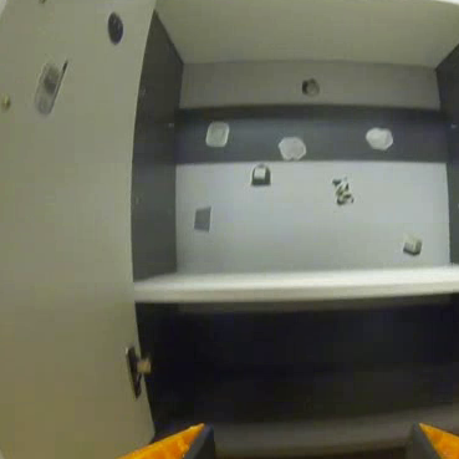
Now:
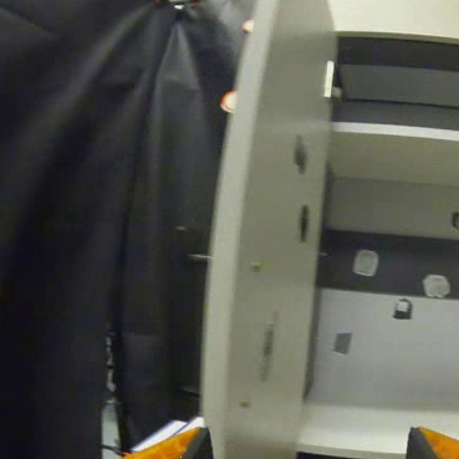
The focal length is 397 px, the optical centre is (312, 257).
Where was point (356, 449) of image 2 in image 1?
[210, 291]
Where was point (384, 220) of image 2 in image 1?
[234, 94]
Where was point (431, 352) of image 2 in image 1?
[298, 219]
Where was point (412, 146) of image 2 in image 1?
[240, 4]
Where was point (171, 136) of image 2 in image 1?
hidden
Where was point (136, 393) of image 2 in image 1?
hidden
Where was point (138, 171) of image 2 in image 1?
hidden
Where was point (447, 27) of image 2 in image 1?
out of view
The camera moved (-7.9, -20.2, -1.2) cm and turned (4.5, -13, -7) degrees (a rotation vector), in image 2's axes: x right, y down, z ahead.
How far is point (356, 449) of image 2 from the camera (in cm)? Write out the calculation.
Same point in image 1: (210, 291)
Lens distortion: too large to triangulate
Depth by eye ~ 42.4 cm
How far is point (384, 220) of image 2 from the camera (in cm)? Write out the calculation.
Same point in image 1: (234, 94)
Lens distortion: too large to triangulate
Depth by eye ~ 67.6 cm
